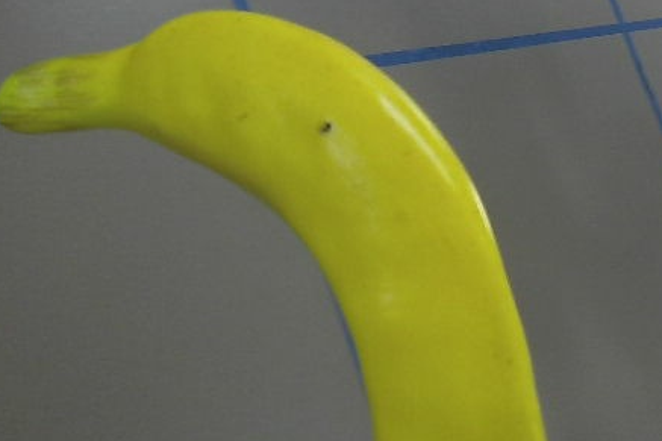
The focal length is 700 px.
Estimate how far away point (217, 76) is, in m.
0.132
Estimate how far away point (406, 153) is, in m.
0.126
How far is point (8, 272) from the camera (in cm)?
33.2
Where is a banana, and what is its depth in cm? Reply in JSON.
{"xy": [253, 96], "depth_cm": 12.8}
